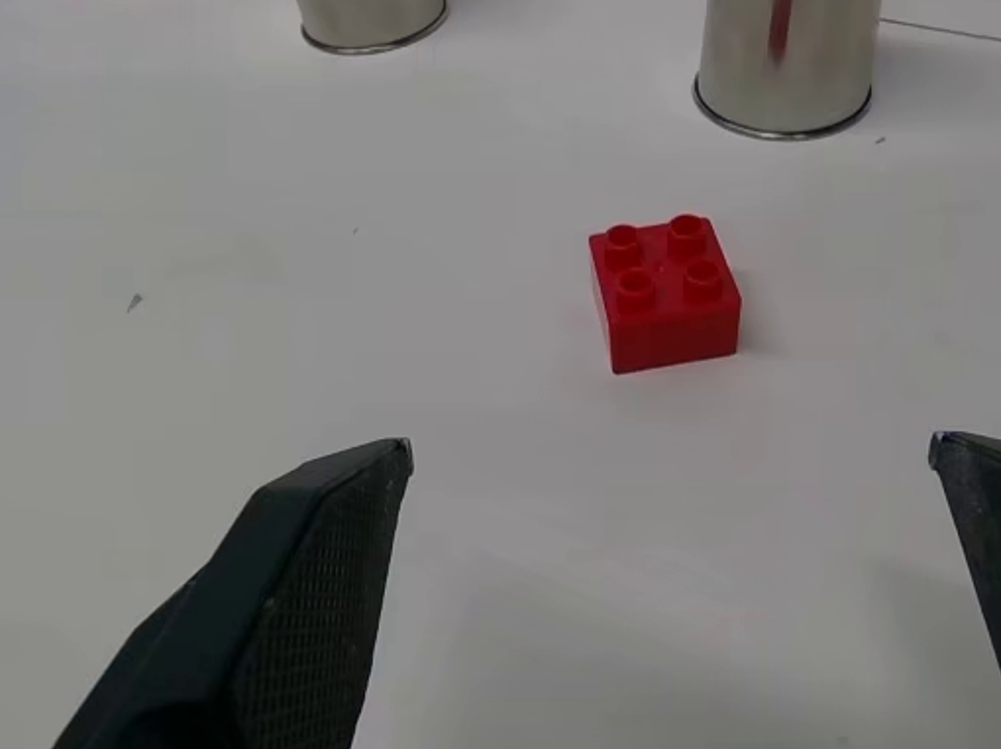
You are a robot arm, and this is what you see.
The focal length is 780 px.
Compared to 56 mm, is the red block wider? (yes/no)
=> no
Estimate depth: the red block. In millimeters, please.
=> about 181 mm
